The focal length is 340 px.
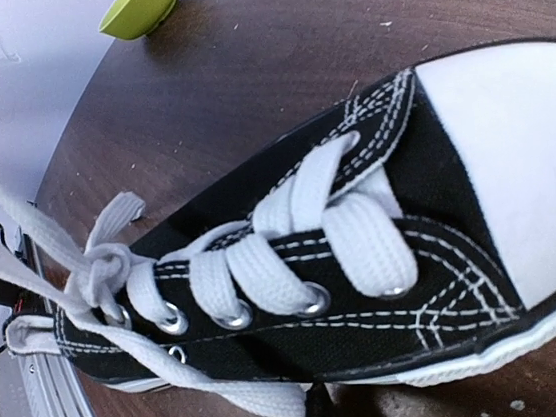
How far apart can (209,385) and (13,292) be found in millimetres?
396

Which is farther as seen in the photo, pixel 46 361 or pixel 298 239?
pixel 46 361

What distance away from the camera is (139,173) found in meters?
0.228

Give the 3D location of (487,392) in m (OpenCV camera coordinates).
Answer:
(0.059, 0.052, 0.073)

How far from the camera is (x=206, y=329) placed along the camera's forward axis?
0.071m

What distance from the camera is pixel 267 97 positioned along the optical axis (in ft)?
0.552

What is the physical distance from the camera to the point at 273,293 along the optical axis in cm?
6.4

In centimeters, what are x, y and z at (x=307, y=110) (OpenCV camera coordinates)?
(1.3, -4.4, 14.8)

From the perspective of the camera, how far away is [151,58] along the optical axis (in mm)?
303

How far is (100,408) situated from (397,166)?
0.235 meters

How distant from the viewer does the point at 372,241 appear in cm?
5.9

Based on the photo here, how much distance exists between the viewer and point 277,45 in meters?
0.180

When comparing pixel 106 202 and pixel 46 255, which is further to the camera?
pixel 46 255

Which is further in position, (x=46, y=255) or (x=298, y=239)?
(x=46, y=255)

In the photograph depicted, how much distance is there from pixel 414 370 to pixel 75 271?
81 millimetres

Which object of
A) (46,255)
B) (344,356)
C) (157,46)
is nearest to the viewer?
(344,356)

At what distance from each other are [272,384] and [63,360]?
0.857ft

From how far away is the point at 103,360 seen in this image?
3.21 inches

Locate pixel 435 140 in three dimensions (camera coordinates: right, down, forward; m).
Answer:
(0.034, -0.015, 0.066)

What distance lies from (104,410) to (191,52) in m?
0.270

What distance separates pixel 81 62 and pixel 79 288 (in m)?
0.559

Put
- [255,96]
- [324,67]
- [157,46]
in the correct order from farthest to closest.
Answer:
[157,46]
[255,96]
[324,67]

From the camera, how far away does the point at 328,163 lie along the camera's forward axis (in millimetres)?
71
